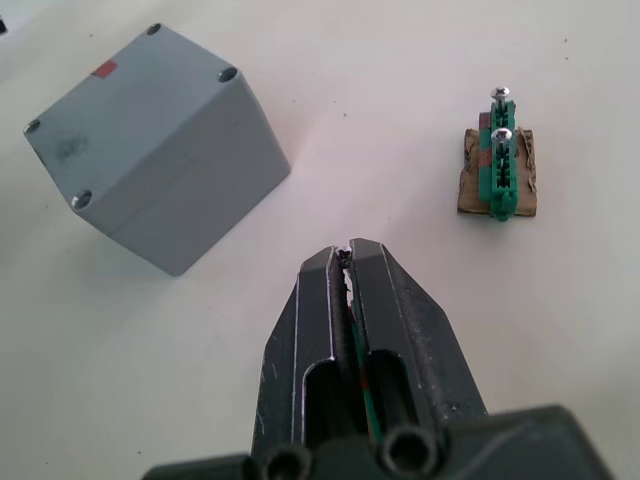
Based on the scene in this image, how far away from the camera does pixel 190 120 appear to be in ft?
0.417

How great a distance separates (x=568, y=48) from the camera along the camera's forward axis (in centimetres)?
17.8

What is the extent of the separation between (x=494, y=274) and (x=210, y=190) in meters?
0.107

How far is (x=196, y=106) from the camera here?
0.419ft

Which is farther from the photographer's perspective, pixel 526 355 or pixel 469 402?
pixel 526 355

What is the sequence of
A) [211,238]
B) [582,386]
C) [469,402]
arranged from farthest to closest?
[211,238]
[582,386]
[469,402]

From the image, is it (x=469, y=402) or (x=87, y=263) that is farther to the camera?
(x=87, y=263)

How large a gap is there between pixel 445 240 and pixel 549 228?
0.036m

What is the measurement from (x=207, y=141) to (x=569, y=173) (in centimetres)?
13.4

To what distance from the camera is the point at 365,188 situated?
157 millimetres

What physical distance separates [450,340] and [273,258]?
0.309 feet

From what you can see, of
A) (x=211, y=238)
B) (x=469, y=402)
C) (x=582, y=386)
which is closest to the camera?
(x=469, y=402)

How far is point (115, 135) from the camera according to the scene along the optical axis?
0.428 ft

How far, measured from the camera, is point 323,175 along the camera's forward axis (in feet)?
0.539

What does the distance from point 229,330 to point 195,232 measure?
4.1 centimetres

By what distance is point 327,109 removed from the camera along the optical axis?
181 mm

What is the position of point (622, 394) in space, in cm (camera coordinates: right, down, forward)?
(8.5, 4.4, 10.8)

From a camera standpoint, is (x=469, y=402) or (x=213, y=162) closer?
(x=469, y=402)

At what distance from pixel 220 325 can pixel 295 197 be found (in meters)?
0.059

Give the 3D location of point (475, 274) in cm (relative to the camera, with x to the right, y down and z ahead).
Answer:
(5.2, 1.3, 13.1)

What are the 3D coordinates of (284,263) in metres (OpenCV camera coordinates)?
(-0.014, 0.010, 0.148)

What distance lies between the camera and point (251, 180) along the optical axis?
159 millimetres

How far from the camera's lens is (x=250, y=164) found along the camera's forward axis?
0.506 ft
